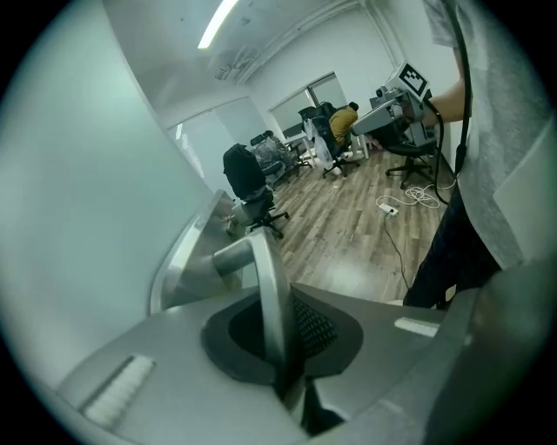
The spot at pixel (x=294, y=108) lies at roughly 2.683 m from the camera.
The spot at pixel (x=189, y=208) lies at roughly 2.238 m from the camera.
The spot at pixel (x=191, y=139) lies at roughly 2.057 m from the camera.
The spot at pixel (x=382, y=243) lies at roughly 0.914 m from the camera.
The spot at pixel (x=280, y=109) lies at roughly 2.879 m from the camera.
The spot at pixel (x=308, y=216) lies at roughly 1.638 m from the camera.
